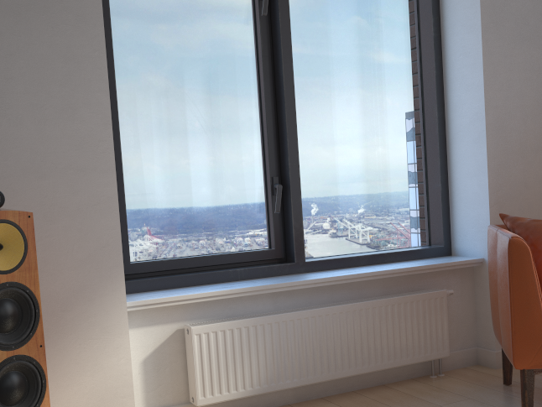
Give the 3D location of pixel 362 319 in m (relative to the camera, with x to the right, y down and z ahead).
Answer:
(0.45, 0.57, 3.62)

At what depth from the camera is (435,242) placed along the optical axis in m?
4.27

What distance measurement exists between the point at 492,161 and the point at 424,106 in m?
0.58

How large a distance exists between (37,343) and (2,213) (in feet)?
1.45

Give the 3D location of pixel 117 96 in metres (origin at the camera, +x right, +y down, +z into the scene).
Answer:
(-0.71, -0.50, 3.58)

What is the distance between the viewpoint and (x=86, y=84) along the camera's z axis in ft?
10.0

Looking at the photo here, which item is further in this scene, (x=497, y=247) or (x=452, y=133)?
(x=452, y=133)

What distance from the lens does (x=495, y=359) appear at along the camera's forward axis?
3.90m

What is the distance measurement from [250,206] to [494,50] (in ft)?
5.05

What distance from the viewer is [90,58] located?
3.07 m

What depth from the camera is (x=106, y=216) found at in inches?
121

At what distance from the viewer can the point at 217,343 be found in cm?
331

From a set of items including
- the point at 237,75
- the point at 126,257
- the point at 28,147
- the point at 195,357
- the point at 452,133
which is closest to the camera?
the point at 28,147

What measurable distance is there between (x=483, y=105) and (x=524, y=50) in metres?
0.42

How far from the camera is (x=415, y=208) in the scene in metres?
4.27

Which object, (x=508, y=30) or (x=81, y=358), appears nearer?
(x=81, y=358)

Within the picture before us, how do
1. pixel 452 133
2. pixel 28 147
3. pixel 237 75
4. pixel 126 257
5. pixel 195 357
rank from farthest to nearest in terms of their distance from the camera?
1. pixel 452 133
2. pixel 237 75
3. pixel 126 257
4. pixel 195 357
5. pixel 28 147

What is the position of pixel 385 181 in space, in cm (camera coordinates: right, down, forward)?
(65, -12, 418)

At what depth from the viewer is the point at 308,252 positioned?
397 centimetres

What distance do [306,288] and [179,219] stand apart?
71 cm

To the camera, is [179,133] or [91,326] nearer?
[91,326]

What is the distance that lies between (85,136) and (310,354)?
141 cm

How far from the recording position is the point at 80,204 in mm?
3040
